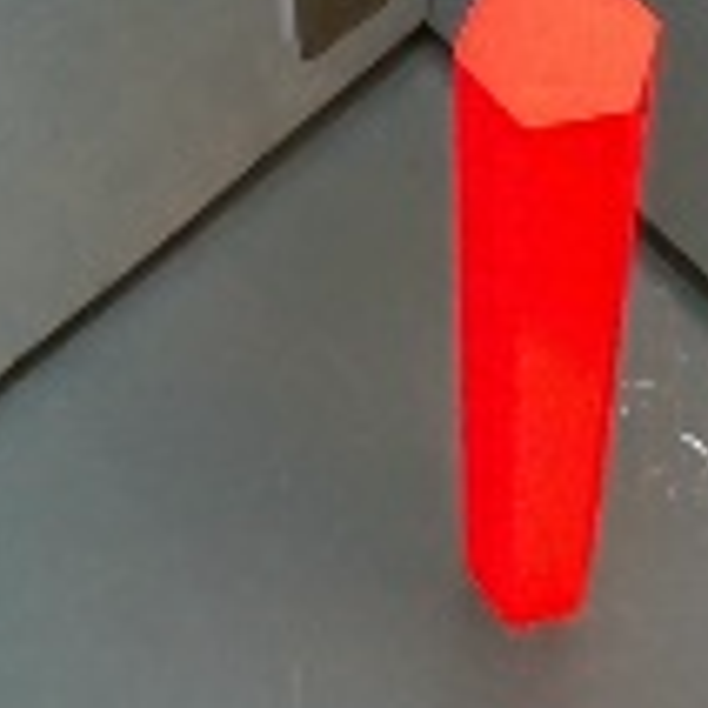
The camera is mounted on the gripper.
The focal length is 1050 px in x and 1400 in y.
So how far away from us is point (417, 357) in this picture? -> around 361 mm
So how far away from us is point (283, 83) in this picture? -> around 406 mm
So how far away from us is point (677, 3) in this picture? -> around 365 mm
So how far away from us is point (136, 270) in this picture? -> around 391 mm
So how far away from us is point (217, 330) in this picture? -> around 375 mm
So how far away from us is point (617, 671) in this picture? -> around 298 mm
